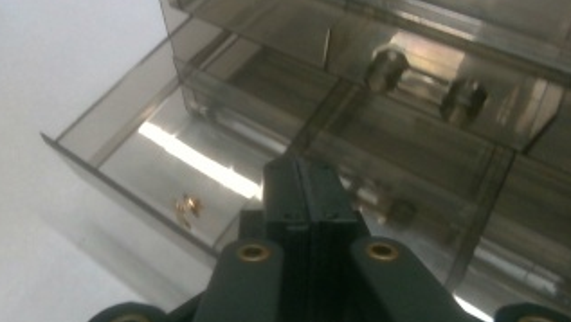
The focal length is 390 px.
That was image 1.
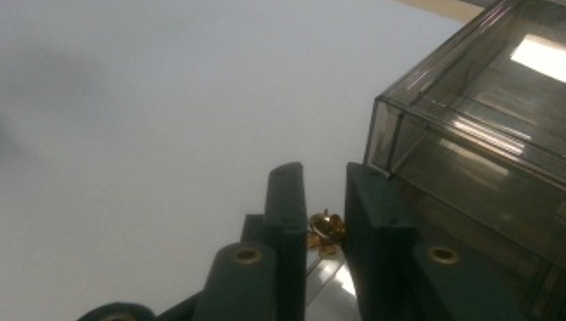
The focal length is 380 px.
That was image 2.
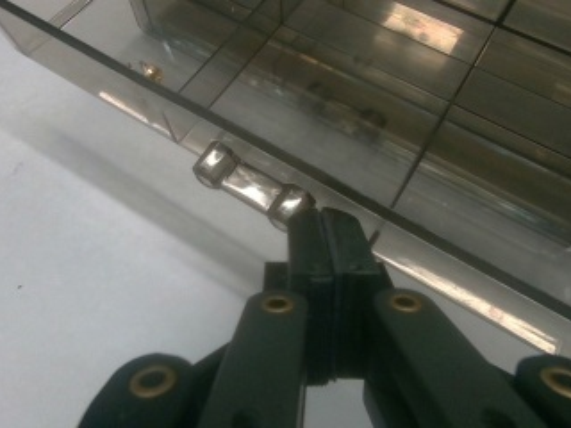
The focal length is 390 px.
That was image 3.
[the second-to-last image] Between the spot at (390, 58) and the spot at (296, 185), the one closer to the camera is the spot at (296, 185).
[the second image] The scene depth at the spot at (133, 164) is 10.1 inches.
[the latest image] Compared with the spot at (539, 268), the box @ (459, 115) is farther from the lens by 1.4 inches.
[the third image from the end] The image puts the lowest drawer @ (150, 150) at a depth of 8.5 inches.
